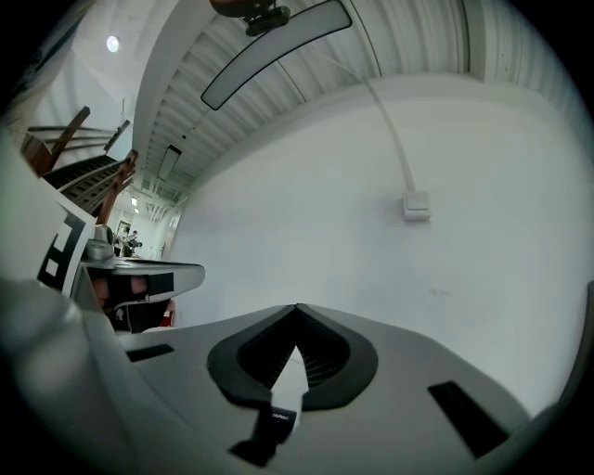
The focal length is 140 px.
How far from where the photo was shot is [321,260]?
1.662 feet

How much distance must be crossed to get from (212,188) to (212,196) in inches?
6.66

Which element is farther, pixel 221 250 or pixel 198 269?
pixel 221 250

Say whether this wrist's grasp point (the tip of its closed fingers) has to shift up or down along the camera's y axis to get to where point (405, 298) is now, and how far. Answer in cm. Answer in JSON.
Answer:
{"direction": "down", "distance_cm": 13.0}

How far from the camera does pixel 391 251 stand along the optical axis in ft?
1.28

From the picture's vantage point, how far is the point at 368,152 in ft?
1.73

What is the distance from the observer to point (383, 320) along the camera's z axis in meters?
0.34

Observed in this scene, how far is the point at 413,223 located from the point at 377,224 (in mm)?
119

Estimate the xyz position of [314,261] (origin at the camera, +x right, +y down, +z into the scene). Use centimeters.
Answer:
(6.3, 9.7, 52.2)

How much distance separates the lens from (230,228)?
914mm

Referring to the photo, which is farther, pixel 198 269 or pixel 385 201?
pixel 385 201

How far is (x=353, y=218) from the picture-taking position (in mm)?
489

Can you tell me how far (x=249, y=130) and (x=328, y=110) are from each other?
1057 mm

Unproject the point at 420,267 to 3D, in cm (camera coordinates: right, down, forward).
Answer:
(36.4, 9.5, 32.9)

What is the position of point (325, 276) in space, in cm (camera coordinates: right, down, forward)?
(9.9, 14.7, 48.1)

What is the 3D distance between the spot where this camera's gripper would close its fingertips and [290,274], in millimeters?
465

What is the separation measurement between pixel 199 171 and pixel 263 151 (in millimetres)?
2000

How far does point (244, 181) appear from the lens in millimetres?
1021

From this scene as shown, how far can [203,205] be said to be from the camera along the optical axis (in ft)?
4.67

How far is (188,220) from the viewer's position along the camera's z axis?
1631mm

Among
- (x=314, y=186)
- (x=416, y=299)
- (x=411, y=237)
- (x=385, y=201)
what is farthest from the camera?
(x=314, y=186)

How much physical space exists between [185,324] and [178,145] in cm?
241.1

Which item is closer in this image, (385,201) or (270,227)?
(385,201)

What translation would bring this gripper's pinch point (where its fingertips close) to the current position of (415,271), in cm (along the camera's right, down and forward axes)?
(35.5, 5.3, 22.9)

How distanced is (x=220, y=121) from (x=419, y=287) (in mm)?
2152

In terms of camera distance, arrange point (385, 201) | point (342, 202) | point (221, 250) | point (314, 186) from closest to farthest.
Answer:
point (385, 201), point (342, 202), point (314, 186), point (221, 250)

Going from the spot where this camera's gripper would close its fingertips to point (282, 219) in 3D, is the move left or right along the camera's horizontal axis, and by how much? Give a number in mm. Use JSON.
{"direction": "left", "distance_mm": 65}
